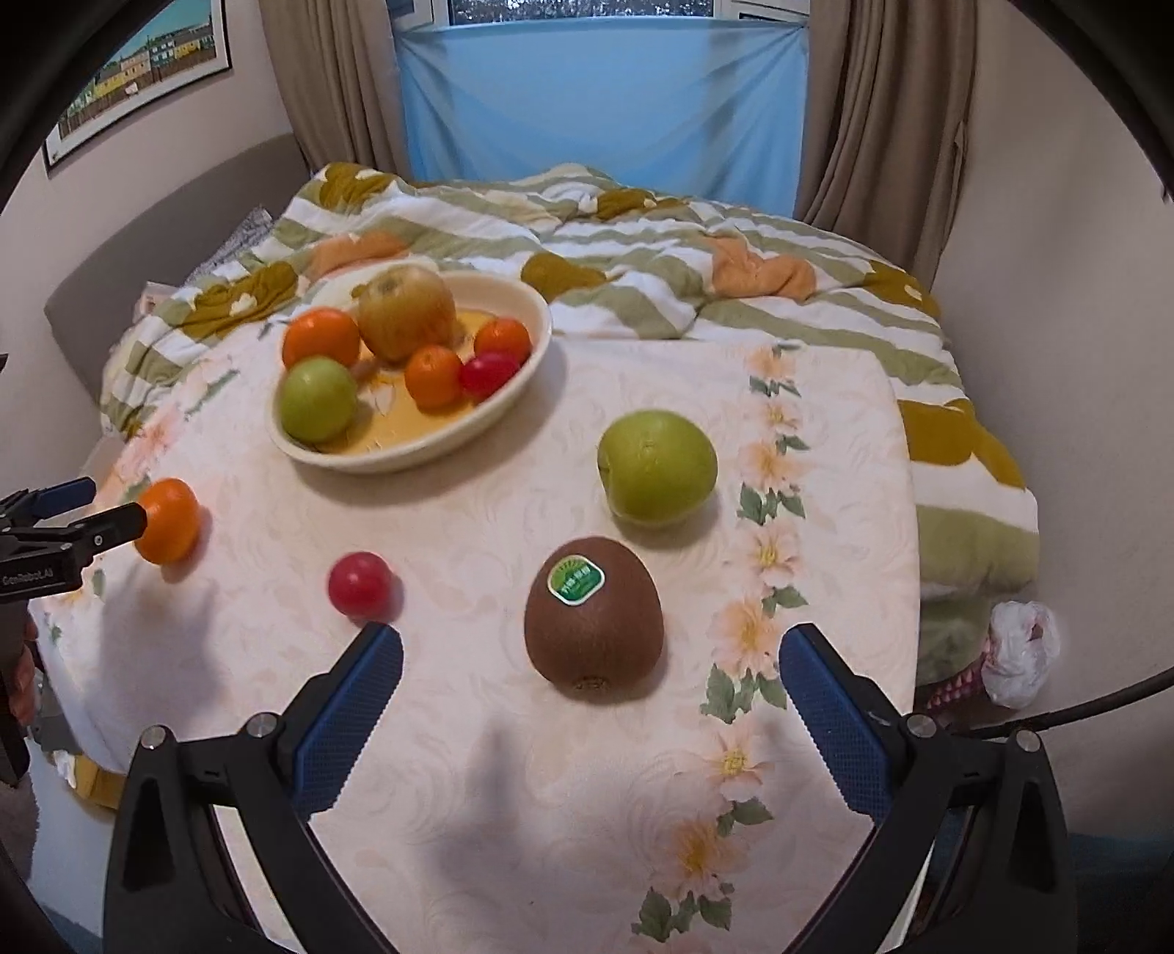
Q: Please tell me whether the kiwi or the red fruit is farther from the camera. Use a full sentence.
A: In this photo, of the kiwi and the red fruit, the more distant one is the red fruit.
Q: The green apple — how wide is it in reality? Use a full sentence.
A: The real-world width of the green apple is close to 5.3 centimetres.
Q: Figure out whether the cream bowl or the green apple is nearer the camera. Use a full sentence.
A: The nearer to the camera, of the green apple and the cream bowl, is the green apple.
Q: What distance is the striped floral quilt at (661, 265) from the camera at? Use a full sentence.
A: The distance between the lens and the striped floral quilt is 63.6 centimetres.
